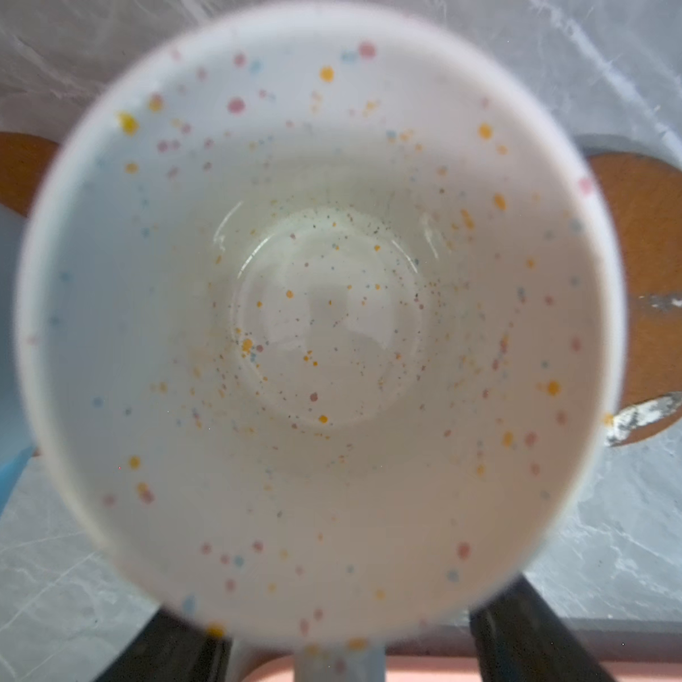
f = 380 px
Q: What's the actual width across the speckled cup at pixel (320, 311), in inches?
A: approximately 3.5 inches
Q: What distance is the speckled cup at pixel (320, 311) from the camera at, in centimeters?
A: approximately 14.1 centimeters
